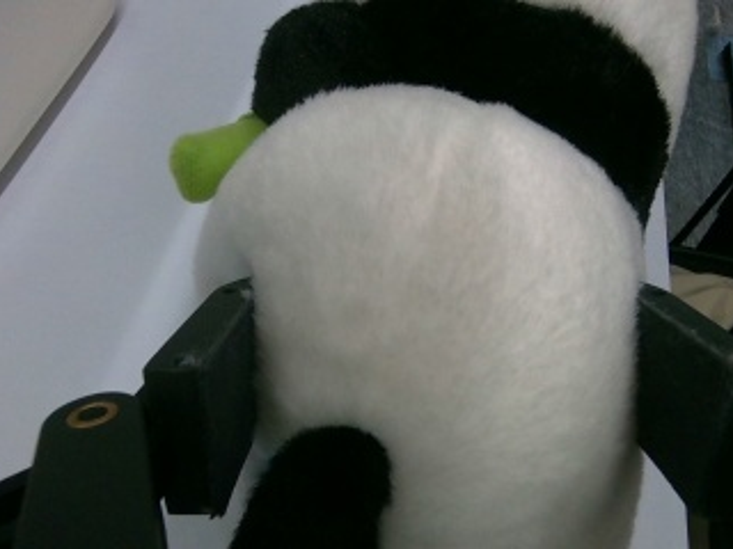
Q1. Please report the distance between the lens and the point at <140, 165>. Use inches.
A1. Depth: 9.7 in.

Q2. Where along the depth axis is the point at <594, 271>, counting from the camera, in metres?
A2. That's 0.078 m.

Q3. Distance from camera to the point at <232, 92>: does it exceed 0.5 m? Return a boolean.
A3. False

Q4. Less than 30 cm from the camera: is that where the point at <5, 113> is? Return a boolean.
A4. True

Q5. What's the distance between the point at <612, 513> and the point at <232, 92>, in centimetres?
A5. The distance is about 25.6 cm.

